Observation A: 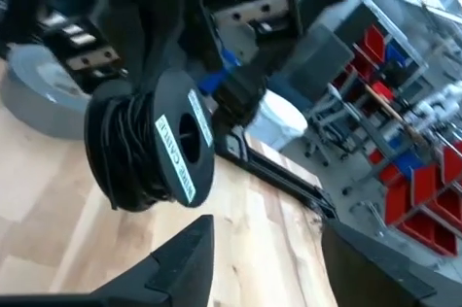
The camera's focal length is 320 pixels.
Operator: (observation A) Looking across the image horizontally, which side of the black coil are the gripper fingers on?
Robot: right
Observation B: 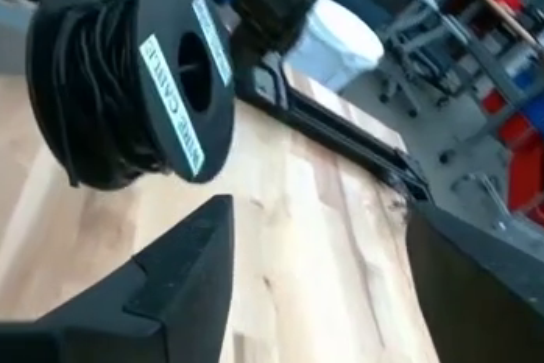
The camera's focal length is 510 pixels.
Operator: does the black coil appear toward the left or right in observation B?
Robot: left
